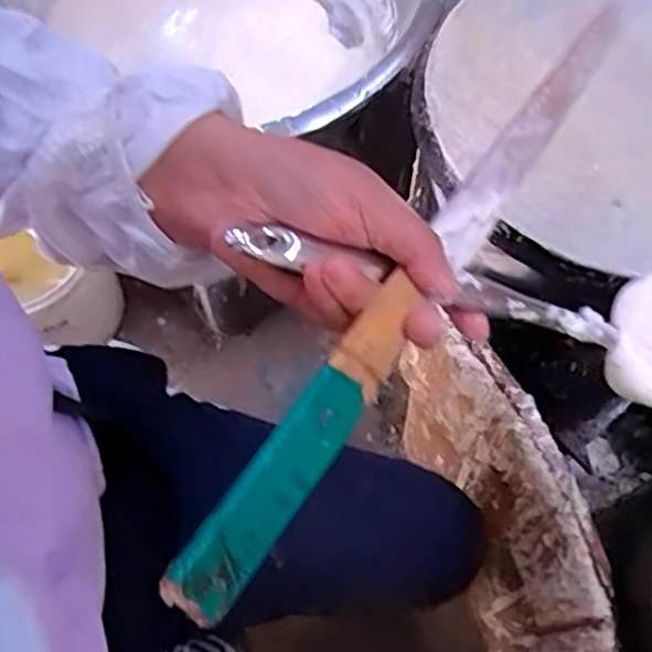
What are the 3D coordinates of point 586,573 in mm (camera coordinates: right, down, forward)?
(195, 185, 548)

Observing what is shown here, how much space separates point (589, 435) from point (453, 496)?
0.450 m

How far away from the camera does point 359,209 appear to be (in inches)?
12.43

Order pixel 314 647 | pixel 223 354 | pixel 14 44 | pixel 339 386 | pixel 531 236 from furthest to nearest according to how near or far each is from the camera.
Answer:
pixel 223 354, pixel 314 647, pixel 531 236, pixel 14 44, pixel 339 386

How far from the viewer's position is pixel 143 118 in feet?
1.084

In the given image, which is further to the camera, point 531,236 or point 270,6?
point 270,6

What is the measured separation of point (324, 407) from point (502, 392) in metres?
0.347

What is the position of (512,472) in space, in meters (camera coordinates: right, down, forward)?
(0.164, 0.129, 0.643)

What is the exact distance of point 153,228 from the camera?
1.134 feet

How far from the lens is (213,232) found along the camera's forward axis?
1.066 ft

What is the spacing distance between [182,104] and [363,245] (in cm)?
10.4

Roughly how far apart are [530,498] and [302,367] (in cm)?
66.2

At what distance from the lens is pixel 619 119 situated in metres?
0.636

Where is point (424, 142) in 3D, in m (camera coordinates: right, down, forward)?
(0.090, -0.168, 0.663)

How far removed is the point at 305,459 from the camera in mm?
289

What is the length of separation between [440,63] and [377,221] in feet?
1.383

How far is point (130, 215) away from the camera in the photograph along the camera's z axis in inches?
13.57

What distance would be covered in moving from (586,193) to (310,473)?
16.79 inches

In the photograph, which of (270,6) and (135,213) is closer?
(135,213)

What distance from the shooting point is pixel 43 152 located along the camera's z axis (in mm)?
331

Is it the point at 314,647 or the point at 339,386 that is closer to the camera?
the point at 339,386

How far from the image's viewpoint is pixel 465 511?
620 mm

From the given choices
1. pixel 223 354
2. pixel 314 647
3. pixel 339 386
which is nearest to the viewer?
pixel 339 386
